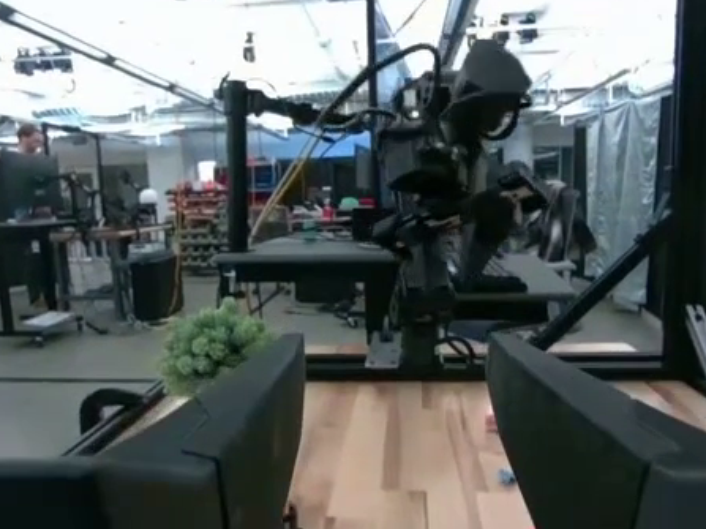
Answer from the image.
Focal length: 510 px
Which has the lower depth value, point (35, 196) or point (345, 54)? Point (35, 196).
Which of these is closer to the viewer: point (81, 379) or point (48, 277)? Point (81, 379).
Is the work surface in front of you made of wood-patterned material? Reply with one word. Yes
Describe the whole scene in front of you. I'm looking across a light wooden work surface between two dark gripper fingers, with a black robot arm mounted at the far edge. Behind it is a bright, open workshop or lab with dark desks, equipment and cables. There is also a silvery curtain on the right side of the room.
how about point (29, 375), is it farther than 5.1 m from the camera No.
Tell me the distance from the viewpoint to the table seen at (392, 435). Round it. About 0.6 m.
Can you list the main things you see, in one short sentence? I see dark gripper fingers, a wooden surface, a green plant, a black robot arm, desks, shelves and a person in the background.
